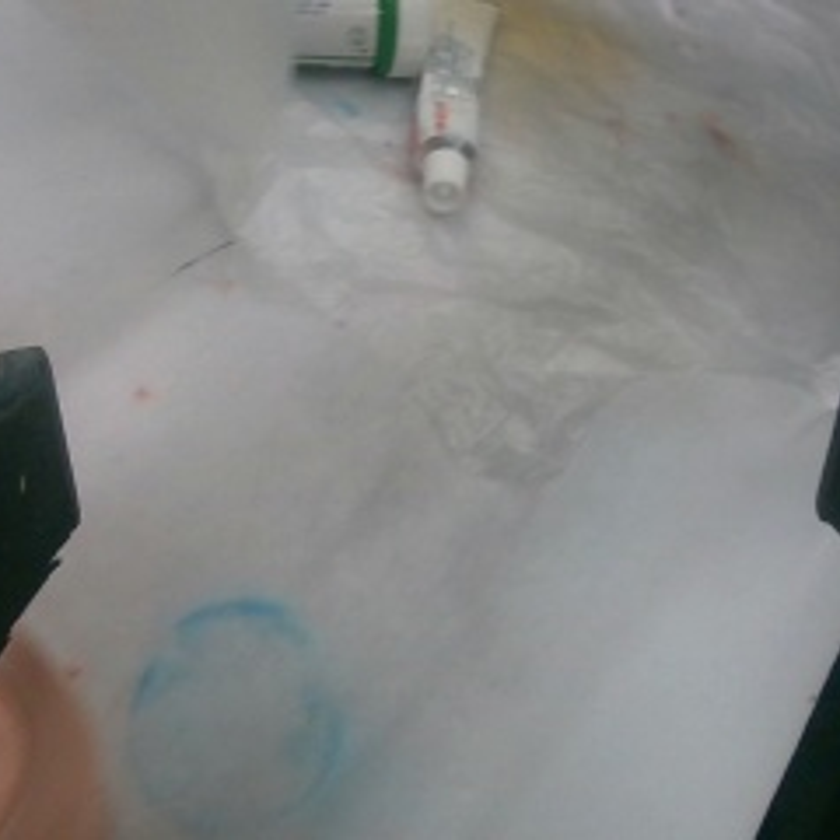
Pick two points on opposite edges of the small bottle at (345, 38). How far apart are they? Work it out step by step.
Physical size ≈ 4.8 cm
Edges: (295, 38), (428, 38)
Size in pixels = 428 - 295 = 133 px
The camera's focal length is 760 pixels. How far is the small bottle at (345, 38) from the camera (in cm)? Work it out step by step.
Distance = focal length × physical size / size in pixels = 760 × 4.8 / 133 = 27.4 cm
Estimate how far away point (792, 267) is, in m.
0.27
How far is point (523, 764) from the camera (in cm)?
17.0
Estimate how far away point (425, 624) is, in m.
0.18
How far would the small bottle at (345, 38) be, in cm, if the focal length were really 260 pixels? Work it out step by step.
Distance = focal length × physical size / size in pixels = 260 × 4.8 / 133 = 9.4 cm
